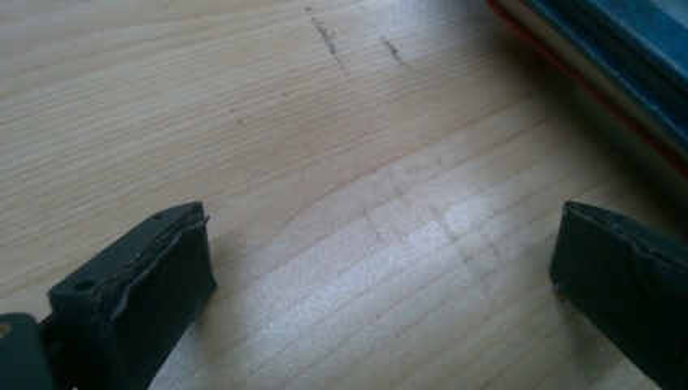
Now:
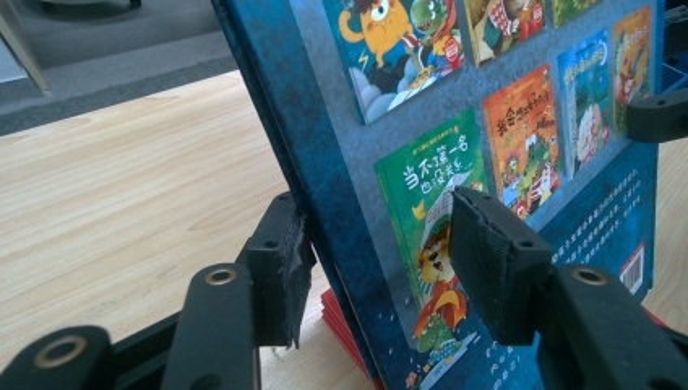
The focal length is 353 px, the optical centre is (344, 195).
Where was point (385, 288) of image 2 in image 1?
moved
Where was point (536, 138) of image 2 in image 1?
out of view
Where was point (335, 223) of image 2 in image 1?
moved
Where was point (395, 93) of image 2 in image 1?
out of view
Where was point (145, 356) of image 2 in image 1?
on the gripper
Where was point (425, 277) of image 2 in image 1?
out of view
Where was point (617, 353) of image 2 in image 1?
on the gripper
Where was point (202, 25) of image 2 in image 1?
out of view
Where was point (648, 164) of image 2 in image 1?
out of view
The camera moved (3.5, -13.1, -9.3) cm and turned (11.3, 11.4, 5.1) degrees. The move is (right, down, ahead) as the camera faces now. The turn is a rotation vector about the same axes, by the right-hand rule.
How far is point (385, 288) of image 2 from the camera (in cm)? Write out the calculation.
Match in image 1: it moved, so can't triangulate
Depth by eye ≈ 9.1 cm
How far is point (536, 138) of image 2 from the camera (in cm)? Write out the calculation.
Match in image 1: out of view, so can't triangulate
Depth by eye ≈ 13.2 cm
